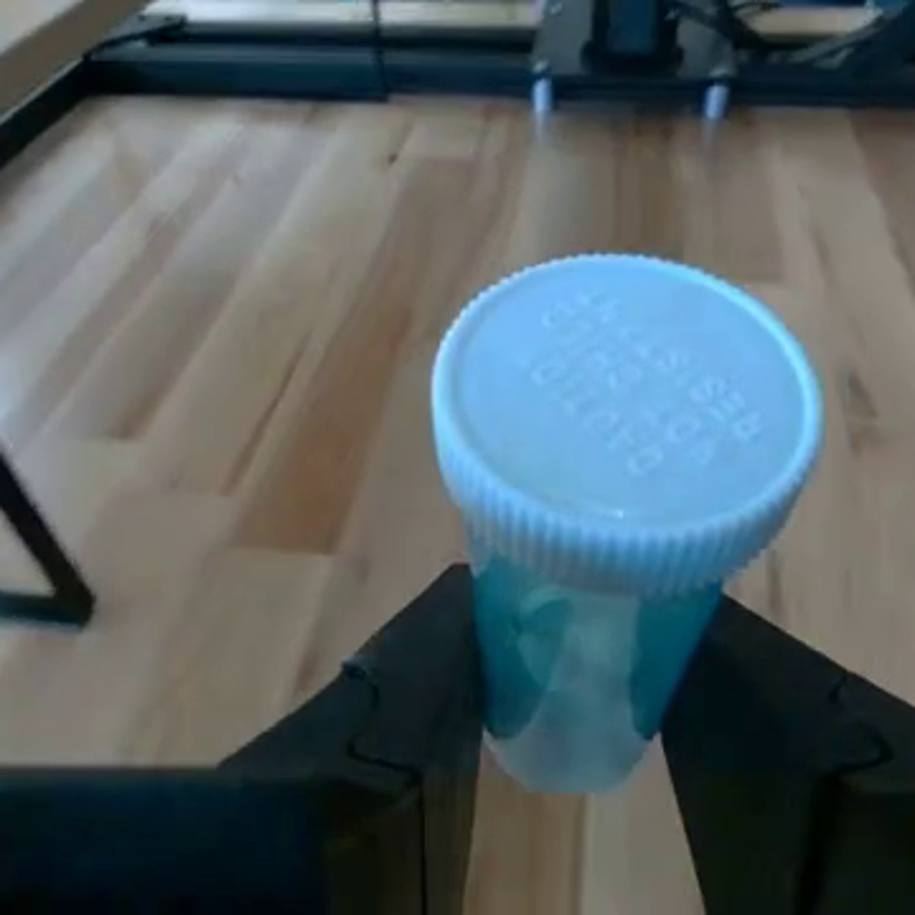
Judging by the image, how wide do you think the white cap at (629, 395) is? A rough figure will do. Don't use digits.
three centimetres
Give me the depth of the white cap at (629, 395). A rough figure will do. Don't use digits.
six centimetres
